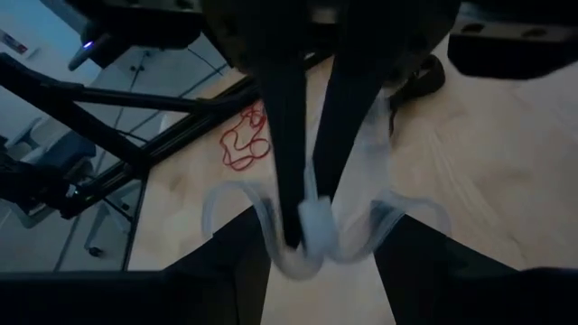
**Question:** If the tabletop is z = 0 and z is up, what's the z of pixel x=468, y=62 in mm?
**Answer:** 188

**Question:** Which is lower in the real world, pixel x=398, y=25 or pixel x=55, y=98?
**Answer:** pixel x=55, y=98

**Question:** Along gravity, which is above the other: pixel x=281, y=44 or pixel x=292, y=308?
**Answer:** pixel x=281, y=44

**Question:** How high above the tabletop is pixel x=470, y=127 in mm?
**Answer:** 0

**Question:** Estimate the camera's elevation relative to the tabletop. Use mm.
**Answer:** 290

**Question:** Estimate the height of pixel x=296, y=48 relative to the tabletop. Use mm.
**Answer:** 247

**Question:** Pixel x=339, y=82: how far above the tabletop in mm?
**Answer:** 235

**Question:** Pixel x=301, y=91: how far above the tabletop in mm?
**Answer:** 238

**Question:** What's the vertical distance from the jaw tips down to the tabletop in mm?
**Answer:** 199

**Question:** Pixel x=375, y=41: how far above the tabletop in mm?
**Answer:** 238

